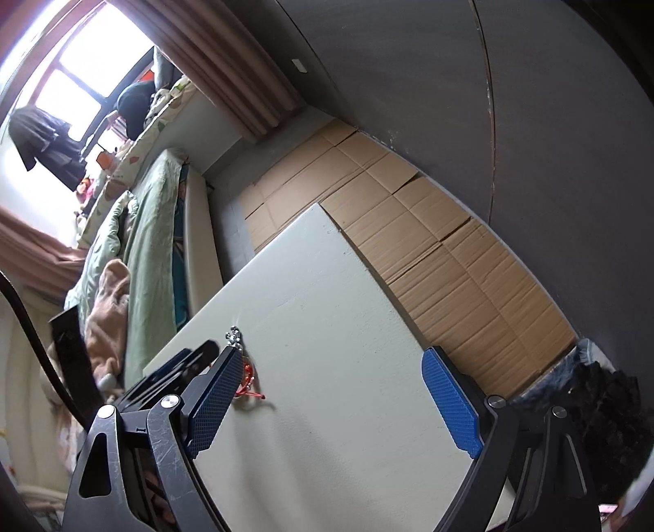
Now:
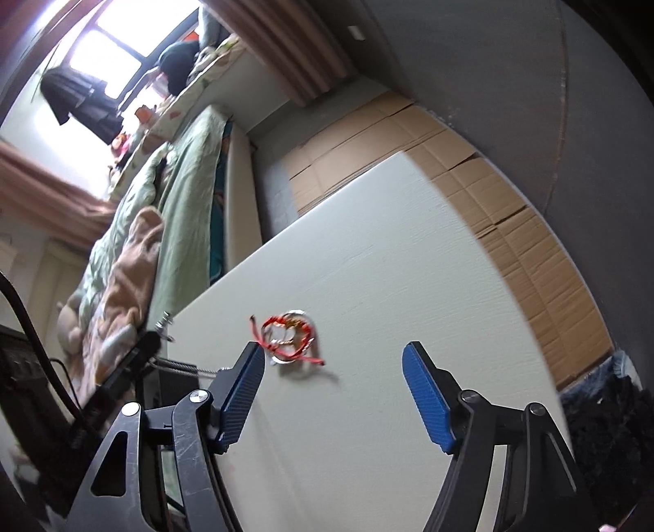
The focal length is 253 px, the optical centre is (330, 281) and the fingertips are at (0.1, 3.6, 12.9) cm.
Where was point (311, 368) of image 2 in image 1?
[256, 401]
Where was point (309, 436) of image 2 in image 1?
[261, 456]
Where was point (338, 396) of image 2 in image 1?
[278, 422]
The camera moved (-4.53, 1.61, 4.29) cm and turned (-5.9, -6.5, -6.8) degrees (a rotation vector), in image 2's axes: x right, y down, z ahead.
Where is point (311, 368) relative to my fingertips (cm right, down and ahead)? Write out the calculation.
Same point in image 1: (256, 401)
Lens distortion: too large to triangulate
Depth by eye ≈ 20.4 cm
Right of the camera ≈ -1.6 cm
Down from the camera ≈ 7.3 cm
From the fingertips = (right, down, depth) − fingertips = (-1.6, 7.3, 20.4) − (0.1, 3.6, 12.9) = (-1.7, 3.7, 7.5) cm
Between the fingers? no
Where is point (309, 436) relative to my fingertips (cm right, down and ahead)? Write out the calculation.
Same point in image 1: (261, 456)
Lens distortion: too large to triangulate
Depth by eye ≈ 18.2 cm
Right of the camera ≈ -1.8 cm
Down from the camera ≈ 12.9 cm
From the fingertips = (right, down, depth) − fingertips = (-1.8, 12.9, 18.2) − (0.1, 3.6, 12.9) = (-1.9, 9.3, 5.3) cm
Between the fingers? no
